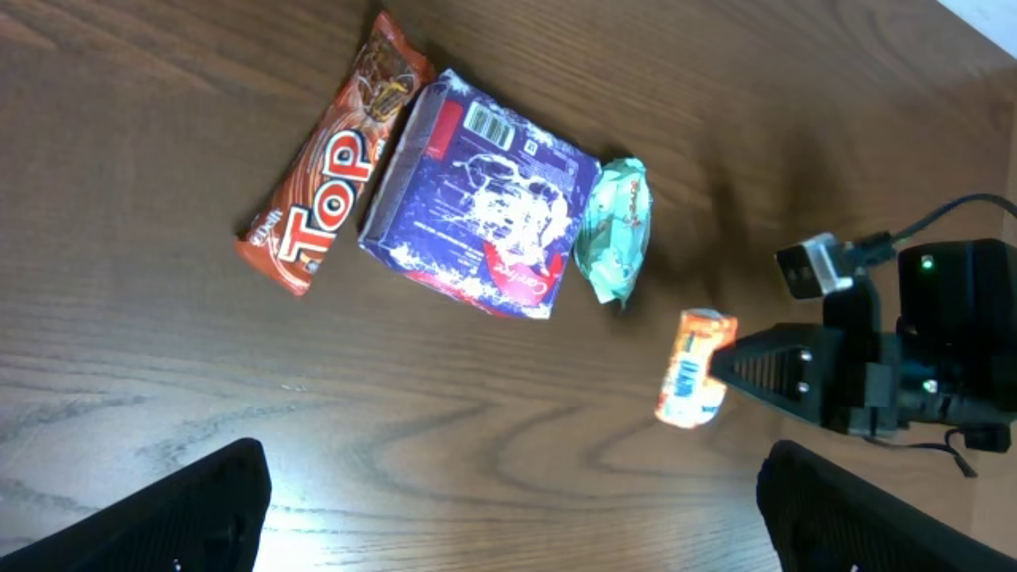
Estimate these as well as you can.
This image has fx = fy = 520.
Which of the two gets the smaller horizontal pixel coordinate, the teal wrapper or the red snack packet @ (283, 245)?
the red snack packet

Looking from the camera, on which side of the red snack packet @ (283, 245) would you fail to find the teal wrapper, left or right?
left

